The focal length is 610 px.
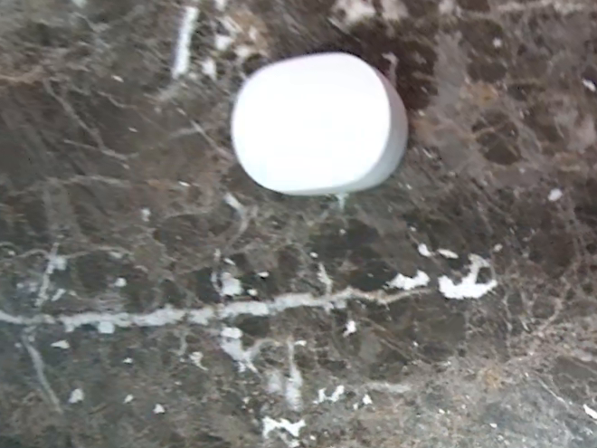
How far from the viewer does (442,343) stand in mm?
215

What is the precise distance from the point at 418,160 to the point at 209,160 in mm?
89

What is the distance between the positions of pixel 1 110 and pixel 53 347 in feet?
0.333

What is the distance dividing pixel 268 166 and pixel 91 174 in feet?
0.346

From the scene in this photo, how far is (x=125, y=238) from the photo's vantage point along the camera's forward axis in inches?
11.36

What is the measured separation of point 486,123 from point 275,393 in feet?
0.420

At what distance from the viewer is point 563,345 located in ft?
0.633

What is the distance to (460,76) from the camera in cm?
21.6

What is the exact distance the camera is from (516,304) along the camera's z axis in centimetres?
20.2

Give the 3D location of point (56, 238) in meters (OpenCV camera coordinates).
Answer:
(-0.103, 0.010, 0.307)

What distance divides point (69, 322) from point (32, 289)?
2.5 cm

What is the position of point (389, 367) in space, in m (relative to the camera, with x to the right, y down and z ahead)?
(0.035, 0.051, 0.225)

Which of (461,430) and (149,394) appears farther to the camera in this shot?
(149,394)

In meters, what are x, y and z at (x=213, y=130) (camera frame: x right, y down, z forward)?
(-0.030, -0.032, 0.267)

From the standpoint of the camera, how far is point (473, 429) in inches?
8.14

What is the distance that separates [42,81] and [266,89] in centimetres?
13.1

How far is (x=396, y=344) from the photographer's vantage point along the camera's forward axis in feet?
0.734

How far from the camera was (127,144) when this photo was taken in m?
0.288

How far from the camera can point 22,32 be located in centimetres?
31.7
